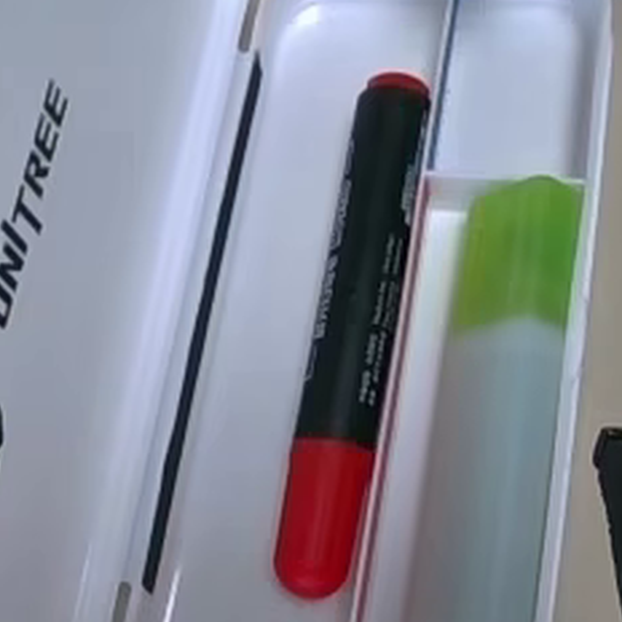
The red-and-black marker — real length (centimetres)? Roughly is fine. 12 cm
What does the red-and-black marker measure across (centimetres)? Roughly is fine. 2 cm
